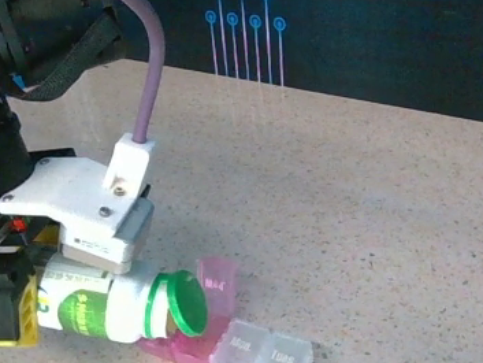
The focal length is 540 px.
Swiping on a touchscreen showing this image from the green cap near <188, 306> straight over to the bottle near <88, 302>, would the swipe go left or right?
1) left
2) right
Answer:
1)
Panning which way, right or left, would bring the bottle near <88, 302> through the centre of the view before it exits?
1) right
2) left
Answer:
2)
